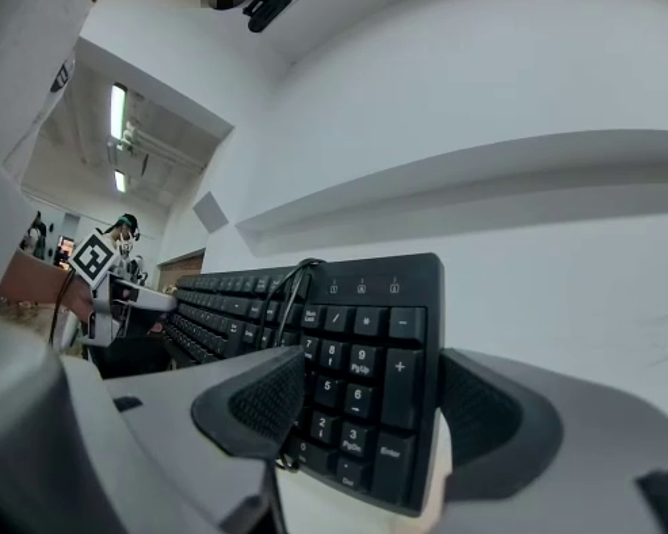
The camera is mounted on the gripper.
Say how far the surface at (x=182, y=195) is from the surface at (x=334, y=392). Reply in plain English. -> My estimate is 421.1 cm.
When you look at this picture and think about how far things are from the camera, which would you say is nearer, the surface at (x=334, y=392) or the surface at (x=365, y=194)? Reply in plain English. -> The surface at (x=334, y=392) is in front.
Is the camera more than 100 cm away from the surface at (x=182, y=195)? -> yep
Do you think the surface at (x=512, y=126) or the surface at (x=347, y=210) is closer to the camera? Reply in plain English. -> The surface at (x=512, y=126) is nearer the lens.
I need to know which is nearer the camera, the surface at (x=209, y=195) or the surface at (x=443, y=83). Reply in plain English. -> The surface at (x=443, y=83) is closer to the camera.
